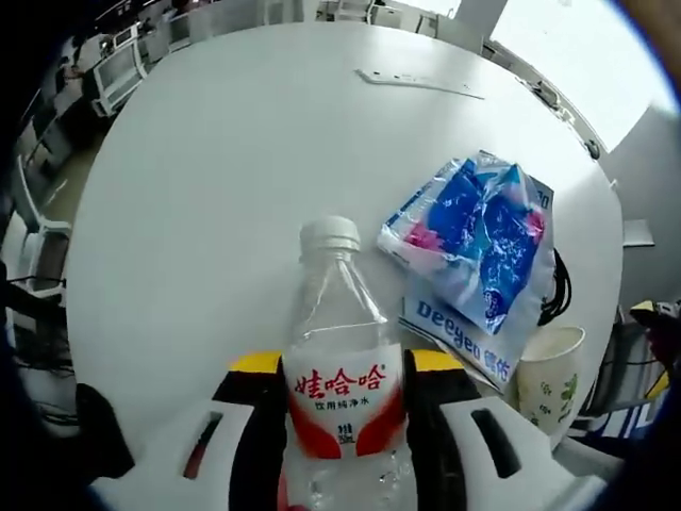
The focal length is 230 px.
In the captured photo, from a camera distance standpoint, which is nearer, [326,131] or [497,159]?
[497,159]

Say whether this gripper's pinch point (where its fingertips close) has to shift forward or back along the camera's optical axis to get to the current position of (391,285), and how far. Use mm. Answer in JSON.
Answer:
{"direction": "forward", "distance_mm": 21}

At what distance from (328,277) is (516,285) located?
13.8 centimetres

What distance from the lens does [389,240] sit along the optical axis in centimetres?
13.5

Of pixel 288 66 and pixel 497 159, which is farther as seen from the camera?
pixel 288 66

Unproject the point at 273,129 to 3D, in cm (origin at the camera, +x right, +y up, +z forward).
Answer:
(-7.1, 12.1, 18.5)

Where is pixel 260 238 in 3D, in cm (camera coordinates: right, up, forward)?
(-5.9, 1.0, 14.3)

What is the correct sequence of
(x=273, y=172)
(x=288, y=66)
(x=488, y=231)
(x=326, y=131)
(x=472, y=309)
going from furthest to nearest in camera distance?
(x=288, y=66)
(x=326, y=131)
(x=273, y=172)
(x=488, y=231)
(x=472, y=309)

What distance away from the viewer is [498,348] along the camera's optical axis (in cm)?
12.0

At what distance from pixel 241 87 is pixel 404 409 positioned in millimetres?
361

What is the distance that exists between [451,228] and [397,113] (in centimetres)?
17.9

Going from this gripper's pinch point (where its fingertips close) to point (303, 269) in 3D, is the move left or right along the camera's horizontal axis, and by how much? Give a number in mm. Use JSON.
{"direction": "left", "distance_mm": 25}

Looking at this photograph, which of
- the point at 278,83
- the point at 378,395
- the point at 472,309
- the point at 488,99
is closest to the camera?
the point at 378,395

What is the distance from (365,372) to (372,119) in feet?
0.77

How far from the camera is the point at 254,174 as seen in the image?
16.3 centimetres

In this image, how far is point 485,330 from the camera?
11.0cm

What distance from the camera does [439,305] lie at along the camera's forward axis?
0.12 meters

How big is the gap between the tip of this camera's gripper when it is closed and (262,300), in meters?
0.06

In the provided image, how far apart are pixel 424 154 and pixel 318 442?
0.24 metres

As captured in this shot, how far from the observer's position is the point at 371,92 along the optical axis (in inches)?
9.39

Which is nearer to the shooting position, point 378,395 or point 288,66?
point 378,395

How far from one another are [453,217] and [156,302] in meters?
0.21

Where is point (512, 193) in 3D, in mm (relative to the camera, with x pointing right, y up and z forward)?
(136, 50, 144)

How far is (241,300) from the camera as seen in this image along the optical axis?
0.13 meters

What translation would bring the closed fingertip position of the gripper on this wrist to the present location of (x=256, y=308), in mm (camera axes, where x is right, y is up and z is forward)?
(-53, 18, 2)

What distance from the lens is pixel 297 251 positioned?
0.472 ft

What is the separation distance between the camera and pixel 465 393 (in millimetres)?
62
